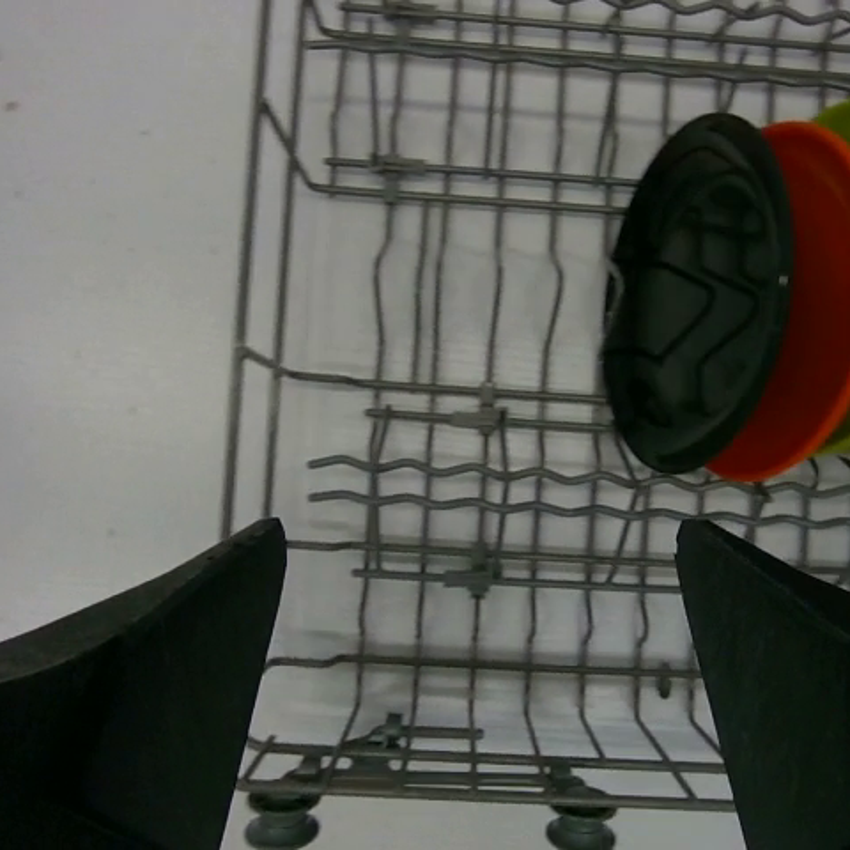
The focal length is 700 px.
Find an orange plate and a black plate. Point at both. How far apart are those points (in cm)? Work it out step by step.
Orange plate: at (838, 287), depth ≈ 24.8 cm
Black plate: at (703, 247), depth ≈ 27.9 cm
Offset in the image plane ≈ 4.5 cm
Depth offset = 27.9 − 24.8 = 3.1 cm
Total distance = √(offset in the image plane² + depth offset²) = √(4.5² + 3.1²) = 5.5 cm
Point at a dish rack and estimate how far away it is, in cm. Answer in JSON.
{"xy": [484, 647], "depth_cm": 35.9}
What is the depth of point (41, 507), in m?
0.354
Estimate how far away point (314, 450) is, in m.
0.361
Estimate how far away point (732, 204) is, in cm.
26.0
